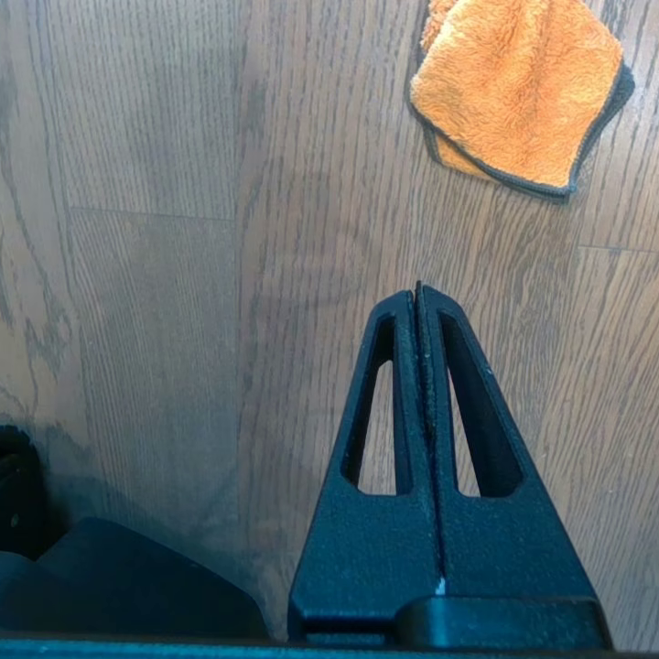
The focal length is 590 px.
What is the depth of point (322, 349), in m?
0.47
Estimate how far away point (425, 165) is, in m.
0.42
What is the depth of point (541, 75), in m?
0.36
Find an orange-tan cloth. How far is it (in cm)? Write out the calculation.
Position in the image: (522, 83)
Endpoints: (419, 66), (617, 110)
Apparent size = sqrt((617 - 419)^2 + (110 - 66)^2) = 203 px
True size: about 13.6 cm
Depth = focal length * true size / apparent size = 590 * 13.6 / 203 = 39.5 cm
